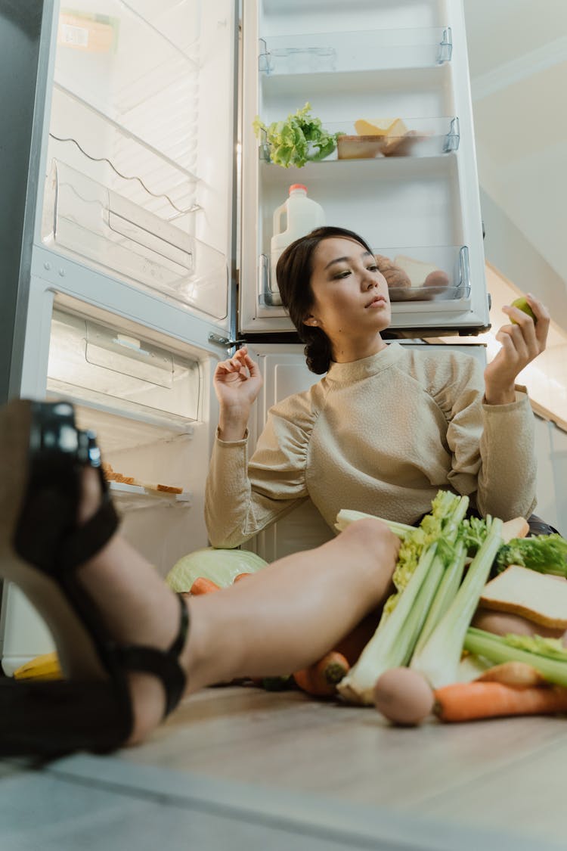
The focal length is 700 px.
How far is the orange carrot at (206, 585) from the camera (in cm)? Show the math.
Opposite edges: (189, 592), (219, 586)
Real span ≈ 5.0 cm
Span in pixels = sqrt((219 - 189)^2 + (592 - 586)^2) = 31 px
Depth = focal length * real span / span in pixels = 700 * 5.0 / 31 = 112.9 cm
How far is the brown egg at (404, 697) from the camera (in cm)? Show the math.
Opposite edges: (373, 698), (435, 698)
Real span ≈ 5.7 cm
Span in pixels = 435 - 373 = 62 px
Depth = focal length * real span / span in pixels = 700 * 5.7 / 62 = 64.4 cm
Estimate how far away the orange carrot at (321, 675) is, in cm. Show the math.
Opposite edges: (300, 690), (348, 662)
Real span ≈ 6.4 cm
Span in pixels = sqrt((348 - 300)^2 + (690 - 662)^2) = 56 px
Depth = focal length * real span / span in pixels = 700 * 6.4 / 56 = 80.0 cm
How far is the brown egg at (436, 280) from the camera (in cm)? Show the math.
Opposite edges: (423, 283), (449, 283)
Real span ≈ 6.5 cm
Span in pixels = 449 - 423 = 26 px
Depth = focal length * real span / span in pixels = 700 * 6.5 / 26 = 175.0 cm
